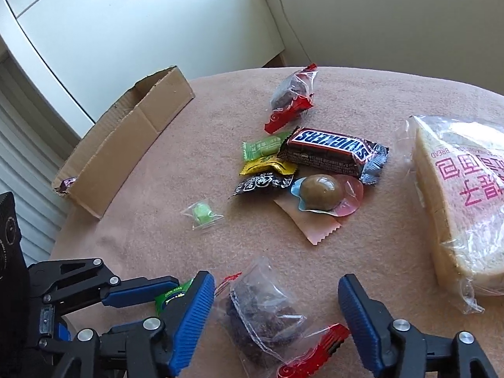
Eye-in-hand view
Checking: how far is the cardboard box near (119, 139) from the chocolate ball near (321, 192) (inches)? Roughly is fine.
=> 10 in.
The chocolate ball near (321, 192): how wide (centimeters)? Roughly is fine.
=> 3 cm.
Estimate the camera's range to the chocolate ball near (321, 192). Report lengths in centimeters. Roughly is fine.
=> 14 cm.
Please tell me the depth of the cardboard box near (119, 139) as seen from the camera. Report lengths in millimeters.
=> 251 mm.
